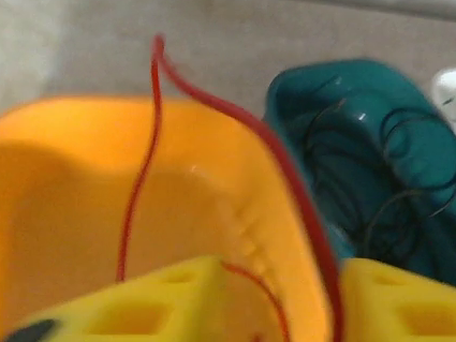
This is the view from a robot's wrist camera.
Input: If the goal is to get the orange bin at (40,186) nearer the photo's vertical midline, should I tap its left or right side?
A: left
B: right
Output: A
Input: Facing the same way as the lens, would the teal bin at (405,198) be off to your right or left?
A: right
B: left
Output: A
